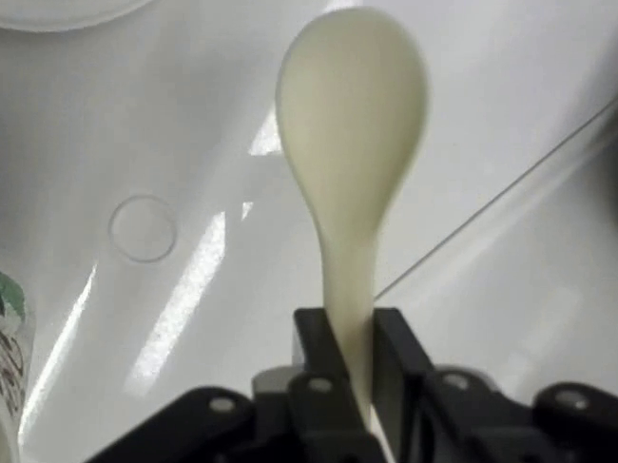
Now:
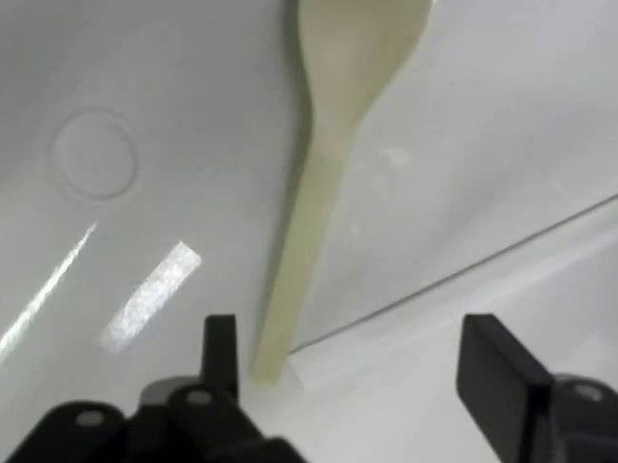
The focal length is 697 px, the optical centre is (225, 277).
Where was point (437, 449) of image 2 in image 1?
hidden
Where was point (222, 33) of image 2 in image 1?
[217, 122]
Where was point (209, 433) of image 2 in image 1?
on the gripper
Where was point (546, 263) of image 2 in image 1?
[491, 231]
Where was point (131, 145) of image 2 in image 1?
[168, 216]
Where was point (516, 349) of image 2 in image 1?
on the gripper
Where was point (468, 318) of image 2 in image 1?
moved
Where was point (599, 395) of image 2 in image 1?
on the gripper
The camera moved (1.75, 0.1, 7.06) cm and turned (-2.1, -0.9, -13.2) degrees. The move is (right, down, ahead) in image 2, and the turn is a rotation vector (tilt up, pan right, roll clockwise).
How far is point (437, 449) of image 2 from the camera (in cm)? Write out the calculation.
In image 1: hidden, so can't triangulate
Estimated depth ≈ 25.4 cm
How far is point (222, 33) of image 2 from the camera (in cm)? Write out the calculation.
In image 1: (217, 122)
Lens distortion: small
Corrected for the turn = (217, 122) rotated by (2.1, 0.9, 13.2) degrees = (267, 99)
Shift in y = 99 − 33 = 66 px
Pixels from centre = 99 − 277 = -178 px
Depth = (focal length × move down − pixels from centre × move ahead) / shift = (697 × 0.1 − (-178) × 7.06) / 66 = (69.7 − (-1256.68)) / 66 = 1326.38 / 66 = 20.1 cm
